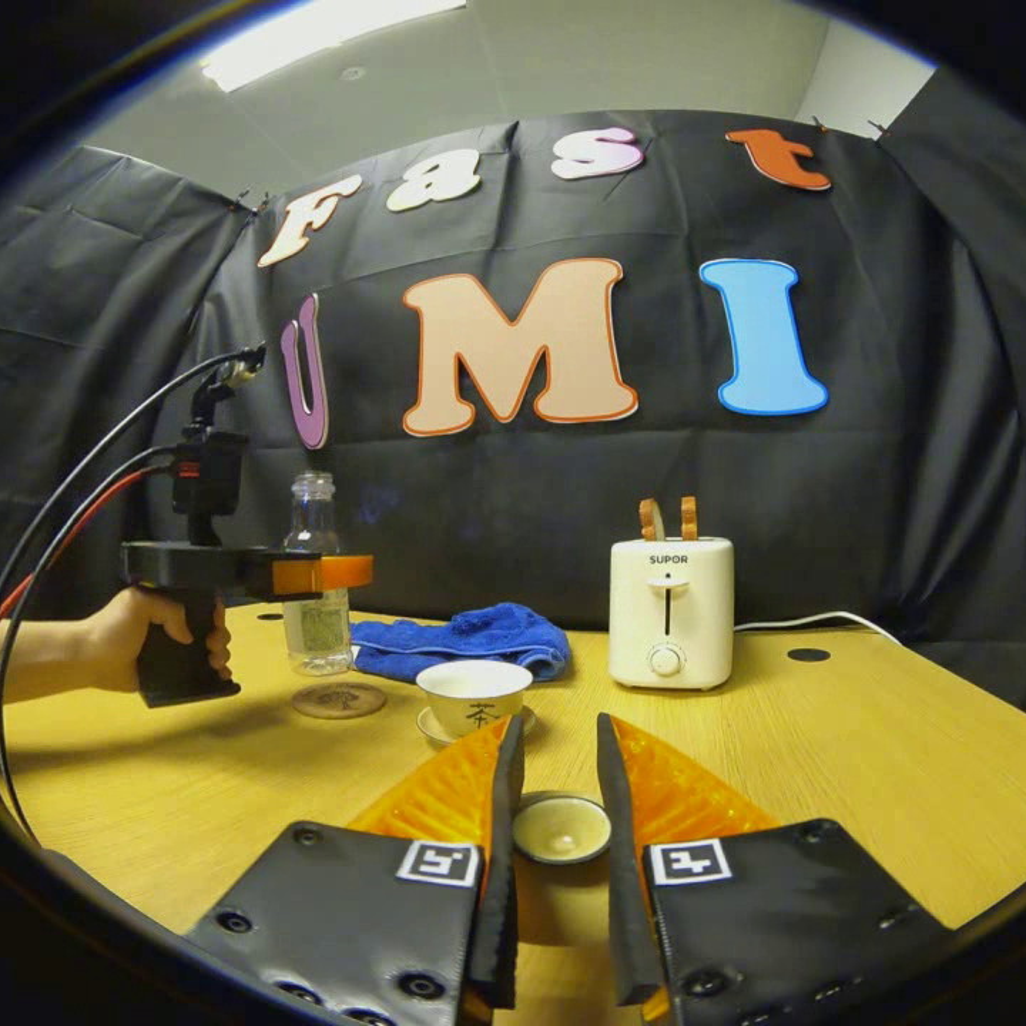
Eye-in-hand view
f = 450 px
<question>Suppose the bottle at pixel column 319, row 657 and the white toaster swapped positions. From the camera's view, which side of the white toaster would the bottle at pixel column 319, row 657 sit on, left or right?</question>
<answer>right</answer>
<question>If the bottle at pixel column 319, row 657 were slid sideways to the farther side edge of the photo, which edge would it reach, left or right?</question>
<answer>right</answer>
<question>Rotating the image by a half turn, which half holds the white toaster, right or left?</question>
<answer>left</answer>
